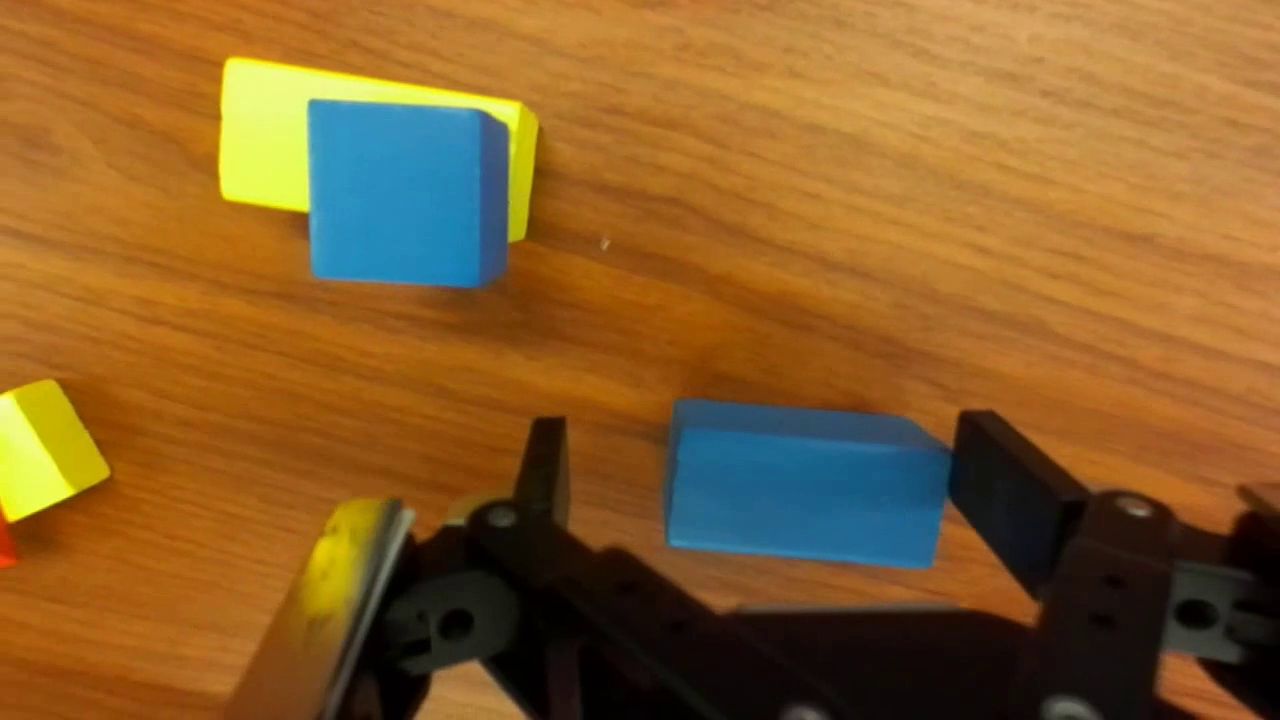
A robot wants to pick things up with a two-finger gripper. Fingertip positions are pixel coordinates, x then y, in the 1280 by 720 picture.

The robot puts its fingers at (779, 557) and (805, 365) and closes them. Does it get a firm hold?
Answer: Yes

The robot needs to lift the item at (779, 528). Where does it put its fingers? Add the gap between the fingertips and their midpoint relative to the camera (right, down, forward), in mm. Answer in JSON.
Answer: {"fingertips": [[635, 454], [946, 476]], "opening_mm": 78, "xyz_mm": [38, 26, 185]}

